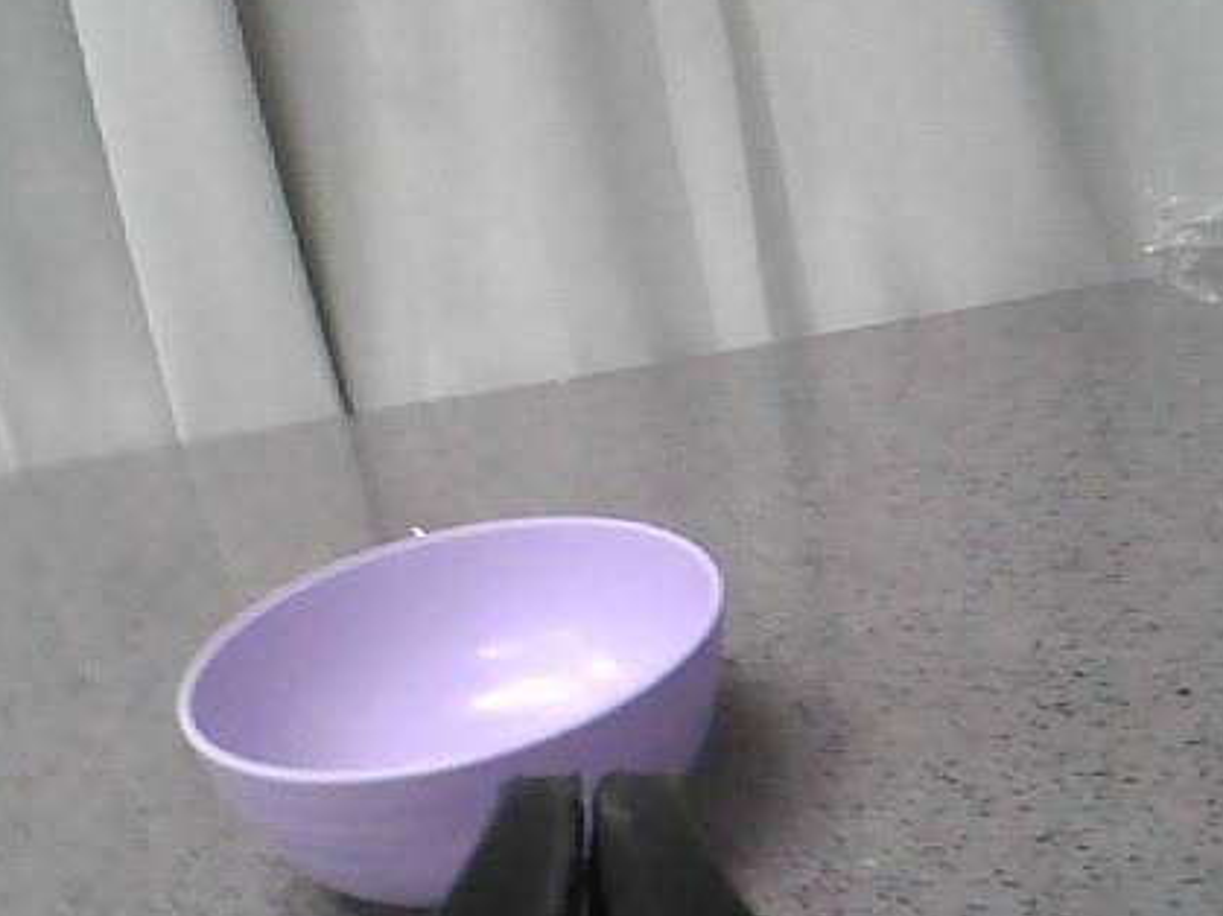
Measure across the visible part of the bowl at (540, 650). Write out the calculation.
Physical span ~ 12.6 cm
Opposite edges: (239, 808), (712, 560)
Span in the image = sqrt((712 - 239)**2 + (808 - 560)**2) = 534 px
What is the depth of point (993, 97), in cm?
72.4
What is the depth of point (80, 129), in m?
0.748
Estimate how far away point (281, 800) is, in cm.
30.0
